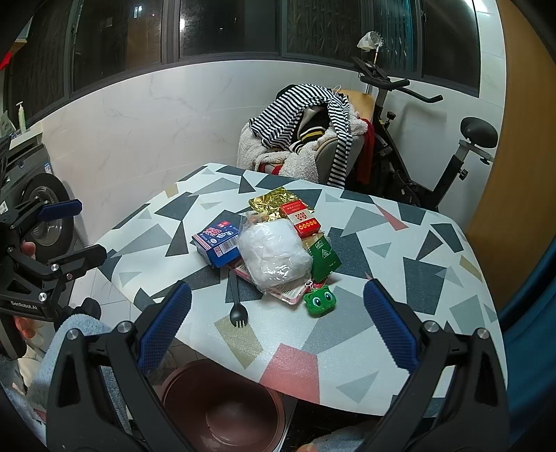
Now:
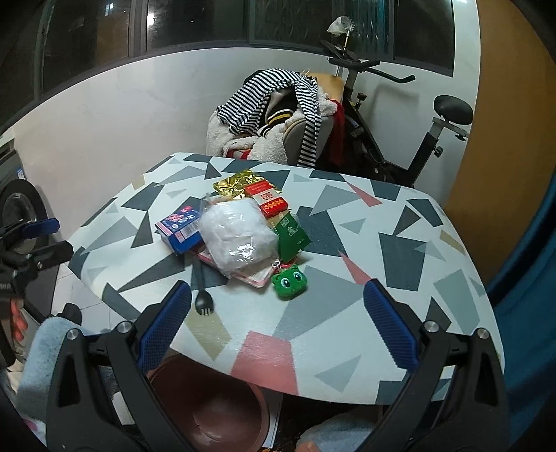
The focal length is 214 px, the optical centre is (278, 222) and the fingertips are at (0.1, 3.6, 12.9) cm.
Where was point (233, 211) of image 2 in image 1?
[272, 232]
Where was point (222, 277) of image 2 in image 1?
[257, 292]
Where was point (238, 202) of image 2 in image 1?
[277, 223]
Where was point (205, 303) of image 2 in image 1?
[240, 316]
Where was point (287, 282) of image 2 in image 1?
[318, 301]
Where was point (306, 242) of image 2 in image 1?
[337, 264]
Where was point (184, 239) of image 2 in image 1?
[222, 253]
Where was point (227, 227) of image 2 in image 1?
[266, 247]
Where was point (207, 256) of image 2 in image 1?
[244, 272]
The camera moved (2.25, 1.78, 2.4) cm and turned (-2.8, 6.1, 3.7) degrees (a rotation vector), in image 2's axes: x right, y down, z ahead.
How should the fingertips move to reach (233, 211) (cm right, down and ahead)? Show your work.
Same point in image 1: (272, 232)
Lens distortion: too large to triangulate
Depth ≈ 31.6 cm
Right of the camera ≈ -6.8 cm
Down from the camera ≈ -1.6 cm
From the fingertips = (right, down, depth) − fingertips = (-6.8, -1.6, 31.6) − (0.1, 3.6, 12.9) = (-6.9, -5.2, 18.7) cm
Between the fingers? no
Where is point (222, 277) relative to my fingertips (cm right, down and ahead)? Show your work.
Same point in image 1: (257, 292)
Lens distortion: too large to triangulate
Depth ≈ 32.2 cm
Right of the camera ≈ -8.9 cm
Down from the camera ≈ 8.7 cm
From the fingertips = (right, down, depth) − fingertips = (-8.9, 8.7, 32.2) − (0.1, 3.6, 12.9) = (-9.0, 5.1, 19.3) cm
Between the fingers? no
